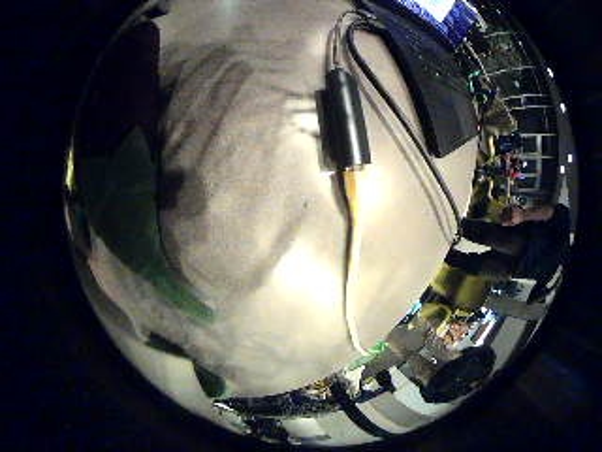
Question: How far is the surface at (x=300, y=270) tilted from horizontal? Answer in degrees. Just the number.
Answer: 0

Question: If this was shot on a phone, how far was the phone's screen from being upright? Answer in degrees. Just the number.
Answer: 70

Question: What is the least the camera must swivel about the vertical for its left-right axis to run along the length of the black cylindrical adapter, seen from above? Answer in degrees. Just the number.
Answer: 79

